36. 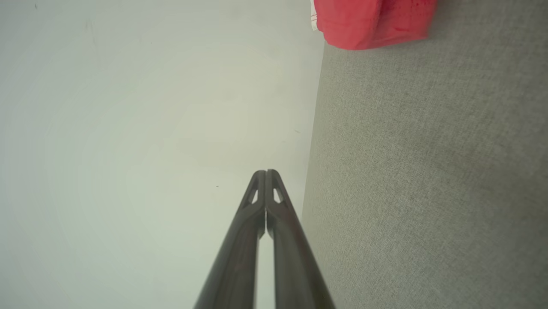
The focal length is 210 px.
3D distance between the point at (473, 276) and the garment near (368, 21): 17 cm
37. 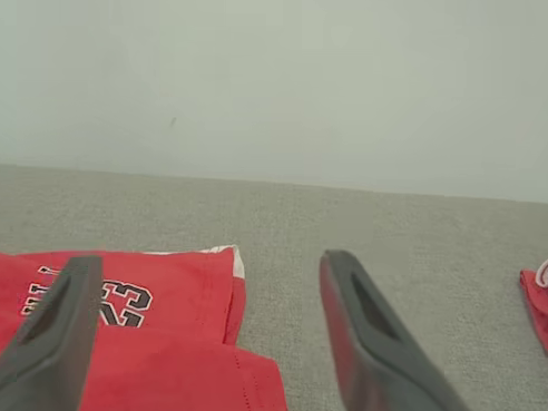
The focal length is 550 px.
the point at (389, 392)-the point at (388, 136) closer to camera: The point at (389, 392)
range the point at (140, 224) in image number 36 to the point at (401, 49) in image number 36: 81 cm
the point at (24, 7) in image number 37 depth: 58 cm
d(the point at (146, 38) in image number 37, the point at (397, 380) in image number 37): 57 cm
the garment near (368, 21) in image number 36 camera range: 14 cm
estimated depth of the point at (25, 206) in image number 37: 40 cm
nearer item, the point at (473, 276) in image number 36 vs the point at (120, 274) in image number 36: The point at (473, 276) in image number 36
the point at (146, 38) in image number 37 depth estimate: 60 cm
